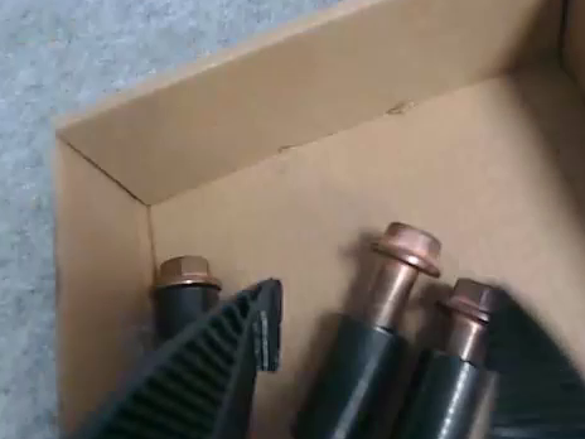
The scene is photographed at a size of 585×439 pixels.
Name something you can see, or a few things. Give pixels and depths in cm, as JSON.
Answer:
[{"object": "cardboard box", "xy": [329, 77], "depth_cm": 16.1}]

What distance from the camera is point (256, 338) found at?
11.7cm

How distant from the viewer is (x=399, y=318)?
0.480 ft

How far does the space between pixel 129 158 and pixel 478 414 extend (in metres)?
0.119

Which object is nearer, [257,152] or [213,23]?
[257,152]

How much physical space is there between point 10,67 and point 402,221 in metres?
0.187

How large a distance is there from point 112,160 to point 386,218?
0.272 feet

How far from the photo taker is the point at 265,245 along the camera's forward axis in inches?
7.06

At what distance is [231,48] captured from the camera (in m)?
0.150

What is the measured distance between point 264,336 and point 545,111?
11.2cm

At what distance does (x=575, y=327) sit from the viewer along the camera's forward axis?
144 mm

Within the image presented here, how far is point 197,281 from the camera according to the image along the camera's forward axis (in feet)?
0.534

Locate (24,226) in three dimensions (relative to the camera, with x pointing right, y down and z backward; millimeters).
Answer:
(-97, 2, -214)

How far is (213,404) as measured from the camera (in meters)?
0.094

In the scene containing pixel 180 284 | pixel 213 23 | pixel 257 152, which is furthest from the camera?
pixel 213 23

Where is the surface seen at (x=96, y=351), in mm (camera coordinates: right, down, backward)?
(-48, 32, -145)

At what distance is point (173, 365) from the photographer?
9.8cm

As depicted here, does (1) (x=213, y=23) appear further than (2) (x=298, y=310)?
Yes
